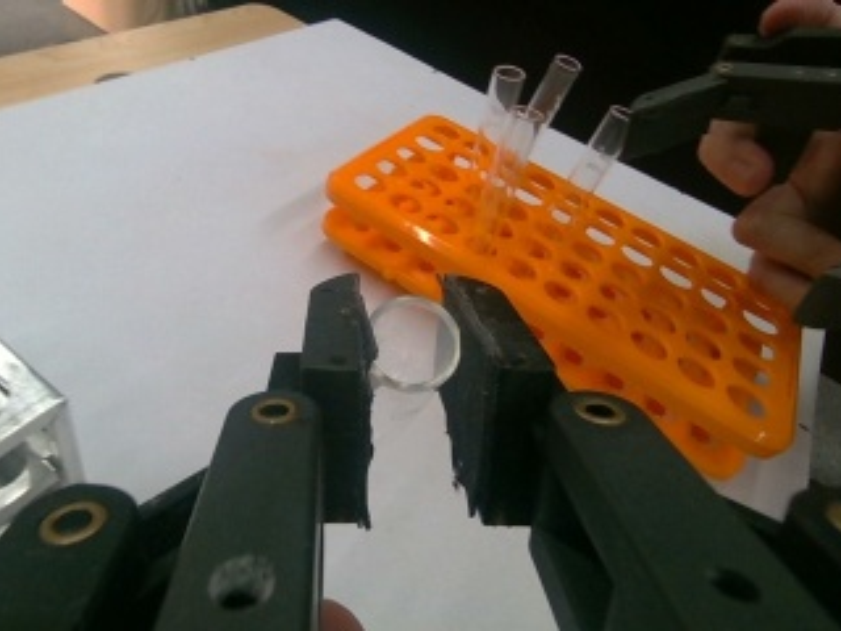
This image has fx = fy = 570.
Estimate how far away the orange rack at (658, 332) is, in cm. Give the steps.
Real size ≈ 24.2 cm
Edge pixels: (363, 152), (795, 418)
Size in the image = √((795 - 363)² + (418 - 152)²) = 507 px
Distance = focal length · real size / size in the image = 570 · 24.2 / 507 = 27.2 cm
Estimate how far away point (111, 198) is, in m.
0.327
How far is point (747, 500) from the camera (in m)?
0.268
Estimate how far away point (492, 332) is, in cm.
8.7
